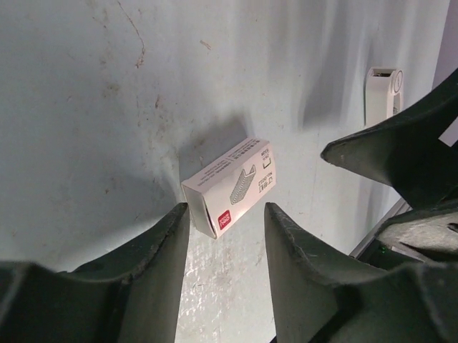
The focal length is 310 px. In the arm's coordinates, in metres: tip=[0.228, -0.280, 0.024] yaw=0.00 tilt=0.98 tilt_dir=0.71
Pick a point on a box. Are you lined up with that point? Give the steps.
Box: at (225, 189)
Spot straight below the gripper: (221, 206)
Error right in the picture ≈ 0.003 m
Error up in the picture ≈ 0.008 m
Picture right, in the arm's axes = (cos(yaw), sin(yaw)) = (cos(0.00), sin(0.00)) = (1.000, 0.000)
Picture up, in the arm's axes = (-sin(yaw), cos(yaw)) = (0.000, 1.000)
Move = error right · picture right + error up · picture up = 0.003 · (1.000, 0.000) + 0.008 · (0.000, 1.000) = (0.003, 0.008) m
New position = tip + move = (0.228, -0.280) + (0.003, 0.008) = (0.231, -0.272) m
Distance to move = √(0.003² + 0.008²) = 0.009 m
Lined up (within 0.02 m)? 0.009 < 0.02, so yes
